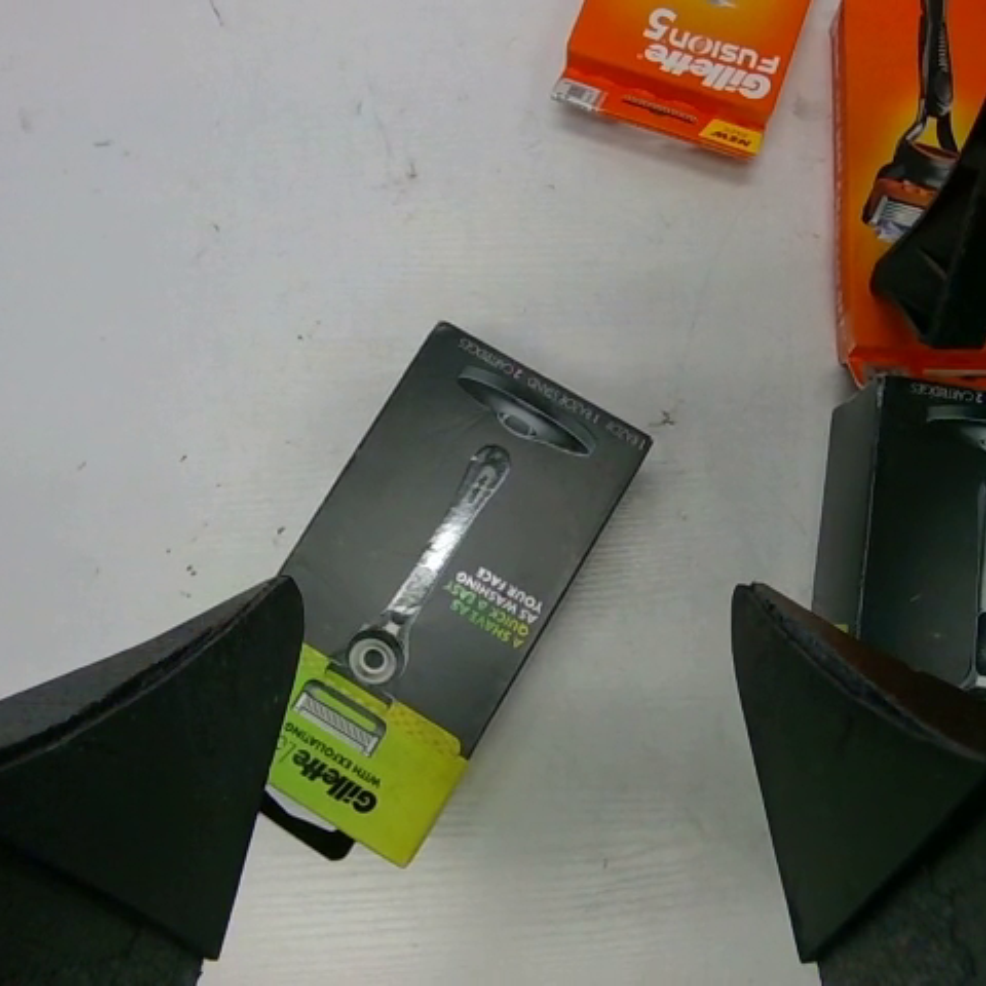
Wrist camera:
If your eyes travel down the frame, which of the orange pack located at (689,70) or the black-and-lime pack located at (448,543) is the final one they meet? the black-and-lime pack
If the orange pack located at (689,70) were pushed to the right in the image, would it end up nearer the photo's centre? no
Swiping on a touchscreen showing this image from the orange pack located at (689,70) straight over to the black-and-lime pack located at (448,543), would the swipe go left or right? left
